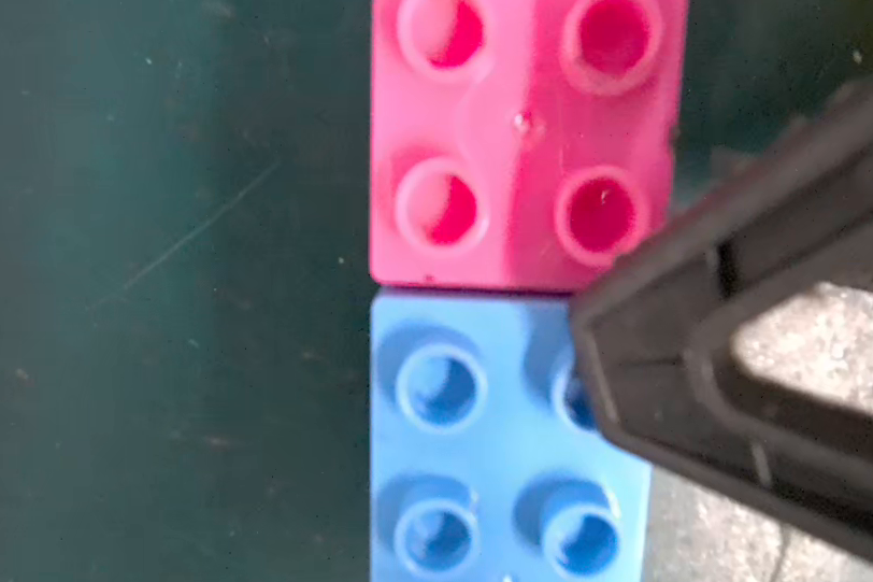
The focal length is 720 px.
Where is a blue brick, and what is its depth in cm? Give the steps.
Pixel: (505, 537)
Opposite edges: (371, 563), (641, 563)
Apparent span = 641 − 371 = 270 px
Physical span ≈ 3.2 cm
Depth = focal length × physical span ÷ apparent span = 720 × 3.2 ÷ 270 = 8.5 cm
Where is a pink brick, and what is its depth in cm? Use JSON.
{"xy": [527, 112], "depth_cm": 8.0}
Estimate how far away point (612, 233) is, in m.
0.082
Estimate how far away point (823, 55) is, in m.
0.123
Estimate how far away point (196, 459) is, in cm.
13.6
